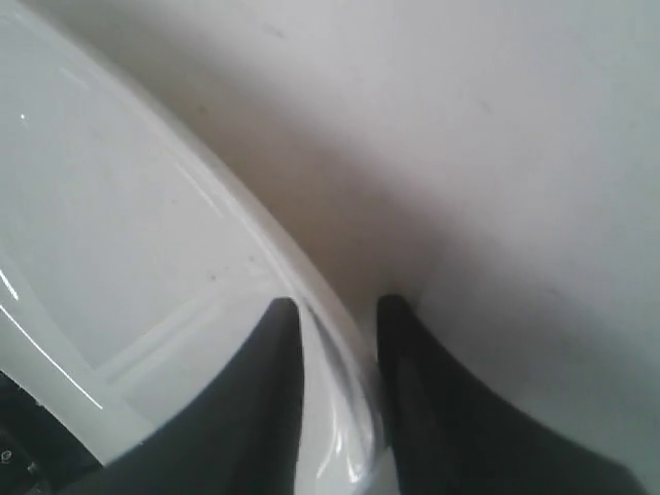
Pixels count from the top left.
What's the depth of point <80, 100> in this frame? A rough figure will do. Don't use digits.
Answer: thirteen centimetres
What's the depth of point <320, 195> in this frame? A rough figure will do. Don't use digits.
Answer: eleven centimetres
What's the depth of point <104, 173> in this frame? A rough figure will do. Don't use digits.
Answer: thirteen centimetres
What's the depth of point <501, 201> in this frame? A rough figure will do. Don't use digits.
Answer: nine centimetres
What's the depth of point <539, 188> in this frame? A rough figure will do. Don't use digits.
Answer: eight centimetres
What's the depth of point <483, 29> in this frame? A rough figure will do. Don't use digits.
Answer: eight centimetres
how far away is point <483, 29> from point <320, 195>
A rough figure will do. Don't use digits.
Answer: four centimetres
Judging from the image, how far is point <342, 167> from point <539, 188>? A rough figure will do. Don't use digits.
Answer: four centimetres
